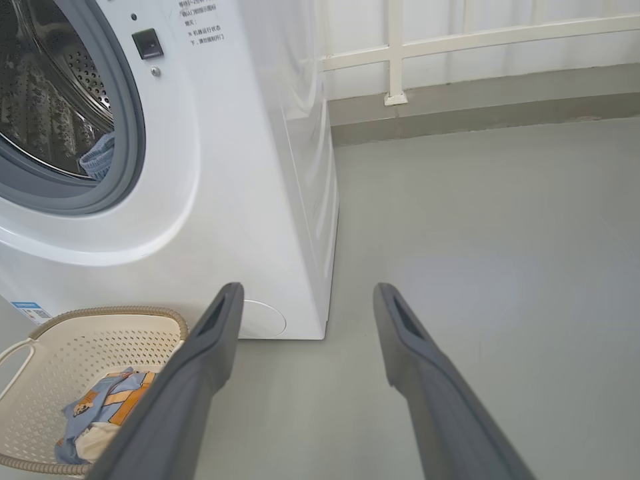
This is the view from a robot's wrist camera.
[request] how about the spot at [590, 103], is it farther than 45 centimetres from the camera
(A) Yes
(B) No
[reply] (A) Yes
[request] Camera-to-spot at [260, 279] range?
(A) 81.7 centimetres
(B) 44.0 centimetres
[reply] (B) 44.0 centimetres
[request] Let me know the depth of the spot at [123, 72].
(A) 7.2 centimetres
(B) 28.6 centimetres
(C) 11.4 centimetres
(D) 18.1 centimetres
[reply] (B) 28.6 centimetres
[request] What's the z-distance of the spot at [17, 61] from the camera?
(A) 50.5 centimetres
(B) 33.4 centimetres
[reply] (A) 50.5 centimetres
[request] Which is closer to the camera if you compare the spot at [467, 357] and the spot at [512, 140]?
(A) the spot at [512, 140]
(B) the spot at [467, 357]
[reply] (B) the spot at [467, 357]
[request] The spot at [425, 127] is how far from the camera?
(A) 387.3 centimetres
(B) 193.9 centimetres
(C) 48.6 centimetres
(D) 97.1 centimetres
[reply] (D) 97.1 centimetres
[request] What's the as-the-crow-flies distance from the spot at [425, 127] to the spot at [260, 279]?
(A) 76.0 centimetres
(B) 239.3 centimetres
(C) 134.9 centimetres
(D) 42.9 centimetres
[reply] (A) 76.0 centimetres
